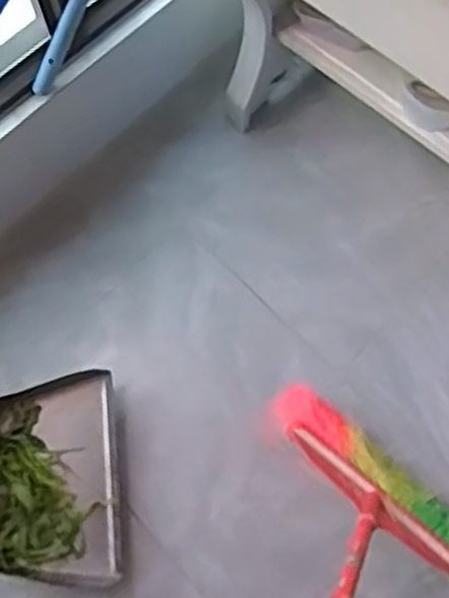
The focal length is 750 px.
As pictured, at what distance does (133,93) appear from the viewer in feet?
4.367

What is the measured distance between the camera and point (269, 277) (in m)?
1.407

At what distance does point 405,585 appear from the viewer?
1251 mm

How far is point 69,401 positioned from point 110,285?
0.233 meters

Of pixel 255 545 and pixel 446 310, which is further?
pixel 446 310

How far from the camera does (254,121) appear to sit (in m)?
1.489

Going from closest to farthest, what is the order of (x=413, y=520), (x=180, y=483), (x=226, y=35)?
(x=413, y=520) < (x=180, y=483) < (x=226, y=35)

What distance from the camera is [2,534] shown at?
47.60 inches

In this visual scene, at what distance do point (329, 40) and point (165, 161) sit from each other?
42.9 cm

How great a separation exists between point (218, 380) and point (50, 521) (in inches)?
13.50

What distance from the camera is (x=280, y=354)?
4.465 ft

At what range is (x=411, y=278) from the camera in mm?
1423

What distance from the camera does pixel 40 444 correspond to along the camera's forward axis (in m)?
1.253

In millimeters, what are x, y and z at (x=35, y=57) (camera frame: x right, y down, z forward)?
(-317, -400, 1186)

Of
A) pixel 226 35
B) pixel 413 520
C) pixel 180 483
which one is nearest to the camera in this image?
pixel 413 520

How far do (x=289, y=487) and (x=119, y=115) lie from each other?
69.8cm

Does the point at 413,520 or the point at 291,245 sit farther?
the point at 291,245

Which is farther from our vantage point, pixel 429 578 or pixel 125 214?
pixel 125 214

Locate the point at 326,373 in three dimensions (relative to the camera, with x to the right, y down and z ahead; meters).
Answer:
(0.176, 0.119, 1.351)

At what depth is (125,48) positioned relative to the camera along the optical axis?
1.245 meters

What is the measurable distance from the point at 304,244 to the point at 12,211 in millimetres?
544

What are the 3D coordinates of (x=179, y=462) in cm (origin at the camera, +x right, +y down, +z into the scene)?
(-7.6, 25.9, 132.9)

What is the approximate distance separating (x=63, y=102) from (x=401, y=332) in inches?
28.55
